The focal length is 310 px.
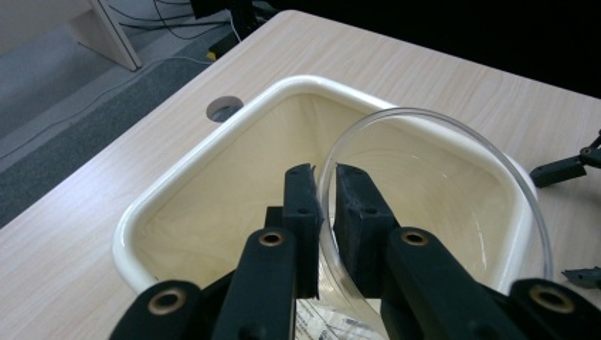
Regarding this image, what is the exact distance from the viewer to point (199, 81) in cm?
44.0

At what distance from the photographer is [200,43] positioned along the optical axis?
1.644m

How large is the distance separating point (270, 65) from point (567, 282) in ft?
1.339

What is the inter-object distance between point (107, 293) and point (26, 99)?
1.718 metres

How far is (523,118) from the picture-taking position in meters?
0.355

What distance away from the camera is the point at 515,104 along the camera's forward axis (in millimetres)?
369

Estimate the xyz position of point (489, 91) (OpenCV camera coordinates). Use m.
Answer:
(0.240, -0.098, 0.383)

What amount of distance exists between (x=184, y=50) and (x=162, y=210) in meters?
1.681

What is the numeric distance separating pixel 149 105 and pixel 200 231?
1382 millimetres

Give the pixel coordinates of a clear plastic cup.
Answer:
(454,176)

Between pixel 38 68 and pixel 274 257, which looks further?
pixel 38 68

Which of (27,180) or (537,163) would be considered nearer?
(537,163)

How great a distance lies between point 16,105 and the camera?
1.456 m

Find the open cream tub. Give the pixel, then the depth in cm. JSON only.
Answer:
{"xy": [213, 149], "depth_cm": 17.1}

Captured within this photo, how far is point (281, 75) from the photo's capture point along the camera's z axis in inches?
17.01

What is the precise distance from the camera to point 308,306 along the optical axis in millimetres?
251

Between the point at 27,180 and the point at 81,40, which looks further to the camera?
the point at 81,40

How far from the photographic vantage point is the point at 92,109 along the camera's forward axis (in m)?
1.395

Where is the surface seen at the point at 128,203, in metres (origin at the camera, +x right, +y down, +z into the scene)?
(-0.184, 0.037, 0.330)
